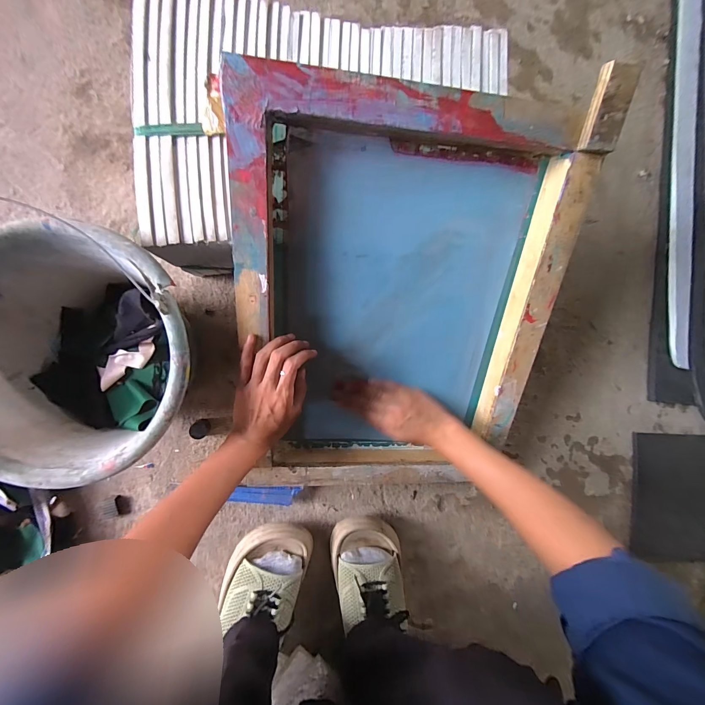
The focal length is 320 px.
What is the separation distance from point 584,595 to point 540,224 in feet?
1.161

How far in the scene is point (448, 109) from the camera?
11.37 inches

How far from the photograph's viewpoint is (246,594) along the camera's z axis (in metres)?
0.411

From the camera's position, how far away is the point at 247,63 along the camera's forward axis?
0.261 metres

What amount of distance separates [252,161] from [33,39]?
460mm

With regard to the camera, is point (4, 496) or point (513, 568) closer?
point (4, 496)

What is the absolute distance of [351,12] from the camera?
51.0 cm

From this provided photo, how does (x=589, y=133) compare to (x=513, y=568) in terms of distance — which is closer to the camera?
(x=589, y=133)

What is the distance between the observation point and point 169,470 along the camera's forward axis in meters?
0.454

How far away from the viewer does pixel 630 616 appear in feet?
0.725

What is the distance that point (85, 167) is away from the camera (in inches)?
17.80

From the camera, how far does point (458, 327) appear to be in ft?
1.362

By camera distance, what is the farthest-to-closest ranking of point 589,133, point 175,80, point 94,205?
point 94,205, point 175,80, point 589,133

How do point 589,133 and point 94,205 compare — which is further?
point 94,205

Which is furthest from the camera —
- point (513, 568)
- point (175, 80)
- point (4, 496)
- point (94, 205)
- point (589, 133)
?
point (513, 568)

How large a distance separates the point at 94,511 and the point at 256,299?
15.26 inches

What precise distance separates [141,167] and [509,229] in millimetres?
405

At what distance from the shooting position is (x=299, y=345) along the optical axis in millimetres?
368

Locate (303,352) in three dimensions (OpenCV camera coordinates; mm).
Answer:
(-56, 0, 362)

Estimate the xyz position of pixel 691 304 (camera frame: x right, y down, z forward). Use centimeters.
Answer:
(56.5, -8.0, 52.8)

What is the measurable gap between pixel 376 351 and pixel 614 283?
481 millimetres

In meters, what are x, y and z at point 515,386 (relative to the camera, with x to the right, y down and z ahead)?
(0.219, 0.046, 0.426)

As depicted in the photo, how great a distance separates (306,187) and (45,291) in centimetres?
33.2
